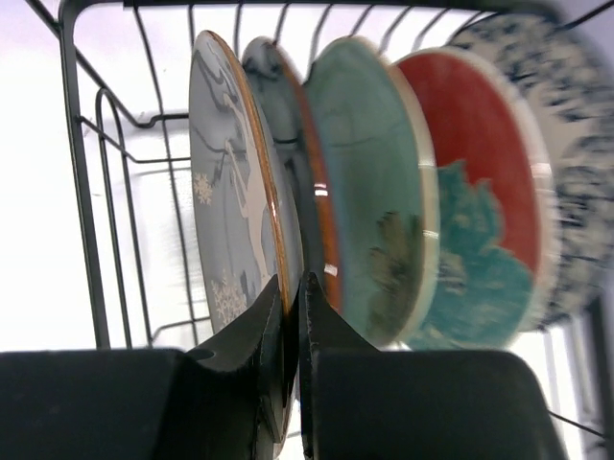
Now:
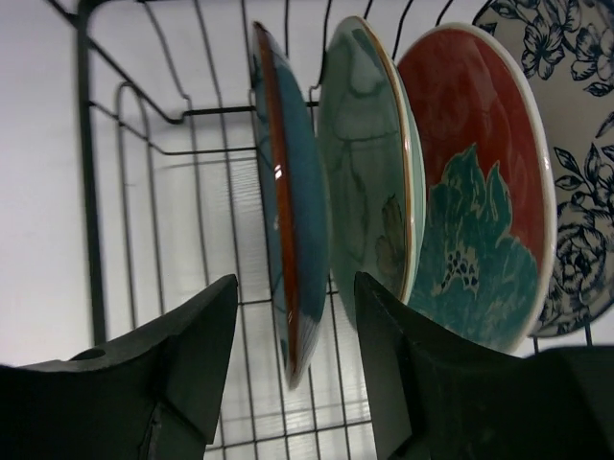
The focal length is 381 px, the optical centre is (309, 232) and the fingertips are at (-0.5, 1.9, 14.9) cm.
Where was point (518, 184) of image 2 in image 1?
[508, 201]
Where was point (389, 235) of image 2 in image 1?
[386, 247]
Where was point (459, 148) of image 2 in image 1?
[442, 162]
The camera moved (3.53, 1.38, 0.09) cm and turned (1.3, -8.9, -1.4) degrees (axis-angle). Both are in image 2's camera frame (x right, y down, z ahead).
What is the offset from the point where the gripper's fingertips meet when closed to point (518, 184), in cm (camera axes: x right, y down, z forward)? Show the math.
In image 1: (508, 201)
Lens distortion: small
With the camera's turn undone = (508, 201) rotated by (-1.3, 8.9, 1.4) degrees = (591, 213)
Disparity in x = 591 - 518 = 73 px
Pixels from centre = 591 - 309 = 282 px
Depth = (focal length * move right - pixels from centre * move ahead) / disparity = (381 * 3.53 - 282 * 0.09) / 73 = (1344.93 - 25.38) / 73 = 1319.55 / 73 = 18.1 cm
Right of the camera ≈ 10.1 cm
Down from the camera ≈ -2.3 cm
Offset = (right, down, depth) - fingertips = (10.1, -2.3, 18.1) - (-0.5, 1.9, 14.9) = (10.6, -4.2, 3.2) cm
Would closing now pinch that exact spot? no
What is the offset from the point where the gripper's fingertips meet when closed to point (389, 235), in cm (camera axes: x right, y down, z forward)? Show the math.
In image 1: (386, 247)
Lens distortion: small
With the camera's turn undone = (386, 247) rotated by (-1.3, 8.9, 1.4) degrees = (450, 259)
Disparity in x = 450 - 389 = 61 px
Pixels from centre = 450 - 309 = 141 px
Depth = (focal length * move right - pixels from centre * move ahead) / disparity = (381 * 3.53 - 141 * 0.09) / 61 = (1344.93 - 12.69) / 61 = 1332.24 / 61 = 21.8 cm
Right of the camera = (x - centre x) * depth / focal length = (389 - 309) * 21.8 / 381 = 4.6 cm
Down from the camera = (y - centre y) * depth / focal length = (235 - 232) * 21.8 / 381 = 0.2 cm
Offset = (right, down, depth) - fingertips = (4.6, 0.2, 21.8) - (-0.5, 1.9, 14.9) = (5.1, -1.7, 6.9) cm
Would closing now pinch that exact spot? no
